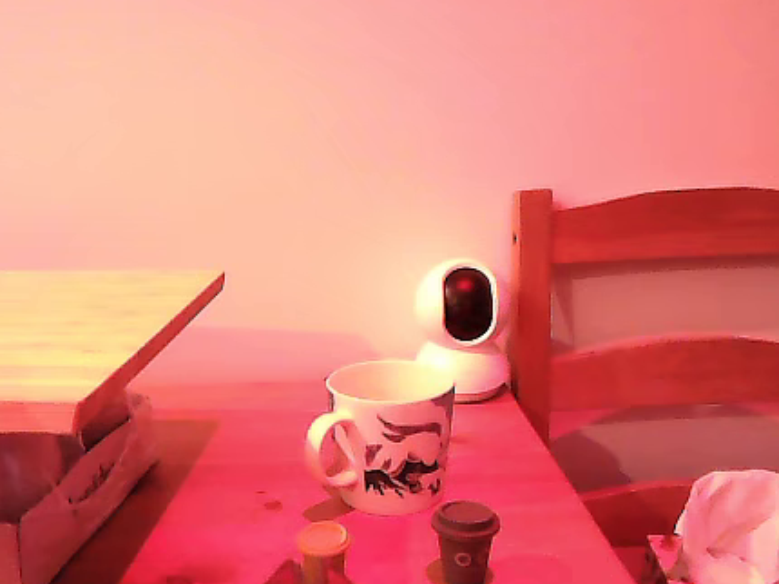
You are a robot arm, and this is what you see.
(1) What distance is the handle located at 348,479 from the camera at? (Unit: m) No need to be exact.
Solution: Estimated at 0.55m.
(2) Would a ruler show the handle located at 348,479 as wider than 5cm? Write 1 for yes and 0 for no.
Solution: 0
